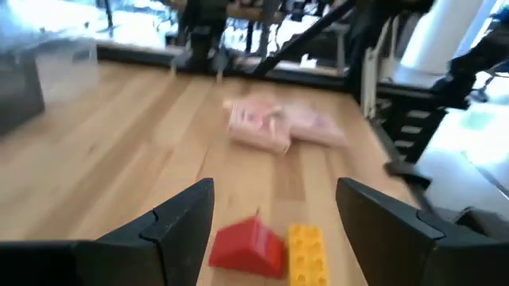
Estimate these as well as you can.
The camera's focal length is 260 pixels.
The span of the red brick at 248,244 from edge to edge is 6.1 cm.
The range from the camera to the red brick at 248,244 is 20.8 cm.
